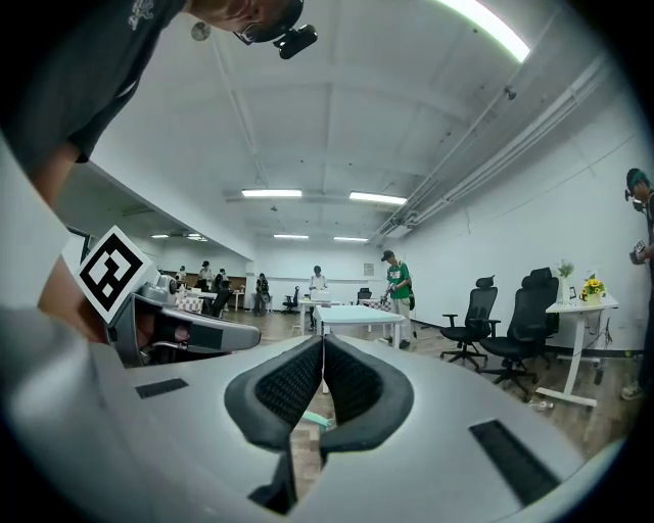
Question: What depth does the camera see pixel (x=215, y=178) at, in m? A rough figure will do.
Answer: That's 3.20 m.

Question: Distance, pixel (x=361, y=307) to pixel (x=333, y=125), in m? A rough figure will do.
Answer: About 2.99 m.

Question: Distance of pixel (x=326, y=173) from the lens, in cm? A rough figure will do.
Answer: Its depth is about 321 cm.

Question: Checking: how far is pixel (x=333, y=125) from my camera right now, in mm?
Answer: 2112 mm.

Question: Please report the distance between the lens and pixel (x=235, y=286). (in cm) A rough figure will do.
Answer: Roughly 535 cm from the viewpoint.

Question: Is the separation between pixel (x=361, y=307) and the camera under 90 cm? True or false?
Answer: False.

